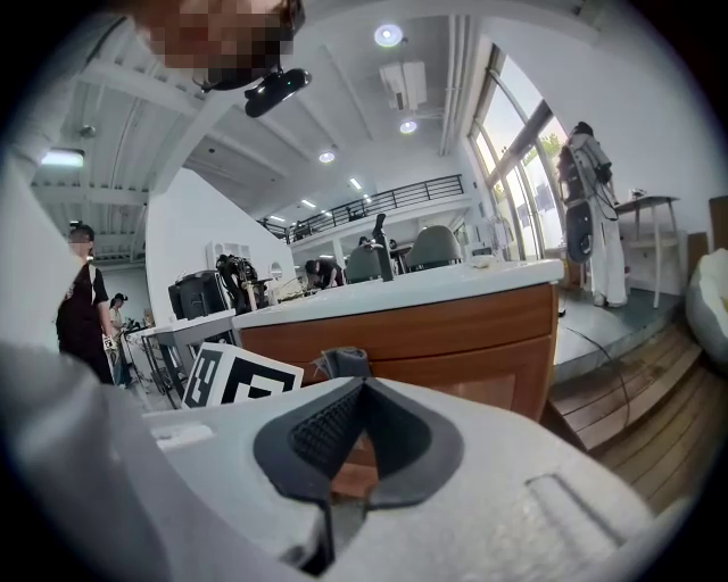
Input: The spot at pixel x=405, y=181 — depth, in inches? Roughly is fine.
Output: It's about 213 in away.
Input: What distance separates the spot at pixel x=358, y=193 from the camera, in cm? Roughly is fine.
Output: 587 cm from the camera.
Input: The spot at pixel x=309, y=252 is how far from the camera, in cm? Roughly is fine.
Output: Roughly 636 cm.
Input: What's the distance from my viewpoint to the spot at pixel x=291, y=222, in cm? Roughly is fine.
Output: Estimated at 622 cm.
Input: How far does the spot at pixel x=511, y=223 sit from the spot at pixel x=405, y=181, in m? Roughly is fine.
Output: Around 3.73 m, point to point.
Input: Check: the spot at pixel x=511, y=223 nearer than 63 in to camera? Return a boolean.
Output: False
